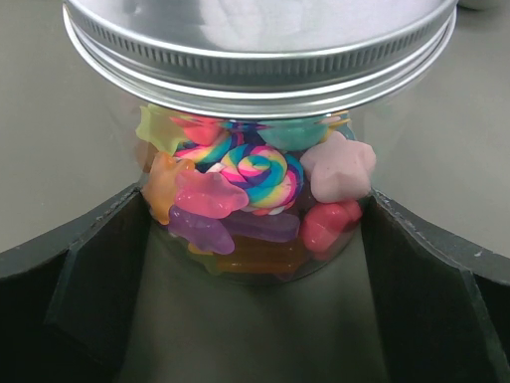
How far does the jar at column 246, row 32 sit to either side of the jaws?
left: 0.2 centimeters

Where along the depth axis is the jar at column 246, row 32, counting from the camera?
approximately 6.8 centimeters

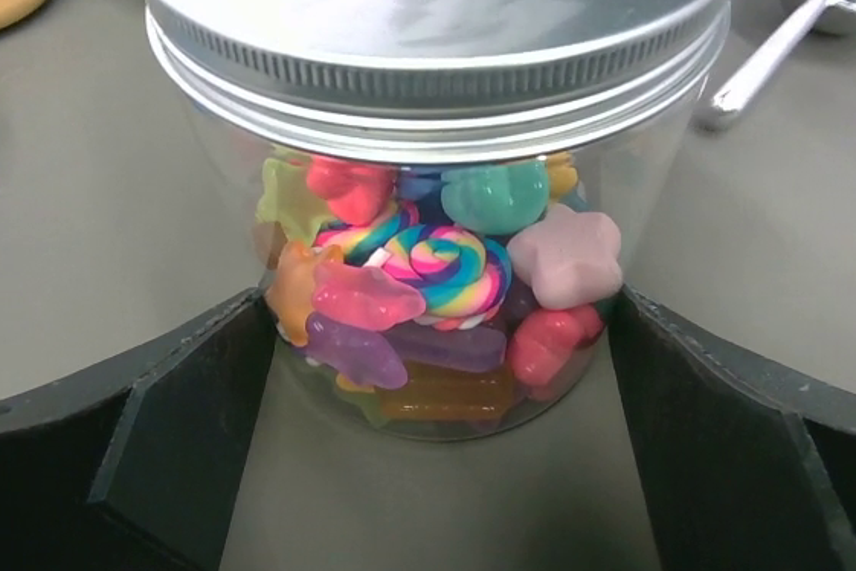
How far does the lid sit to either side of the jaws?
left: 0.9 centimeters

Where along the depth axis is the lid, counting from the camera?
approximately 7.6 centimeters

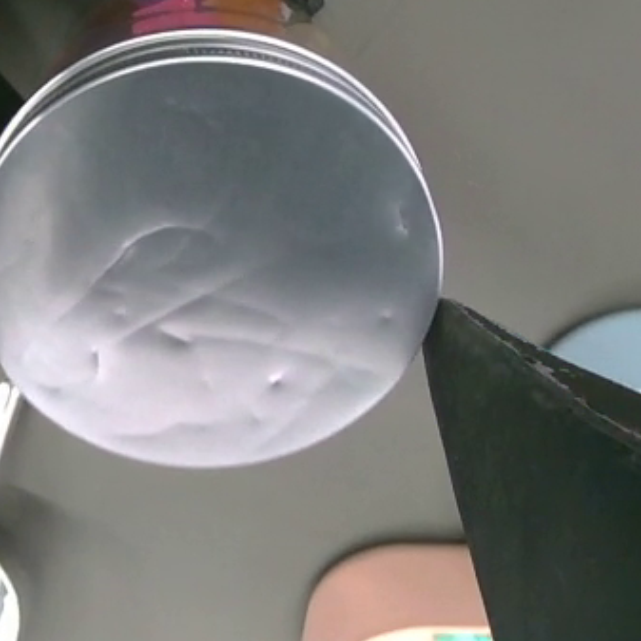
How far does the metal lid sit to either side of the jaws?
right: 0.2 centimeters

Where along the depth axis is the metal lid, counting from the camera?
approximately 12.4 centimeters

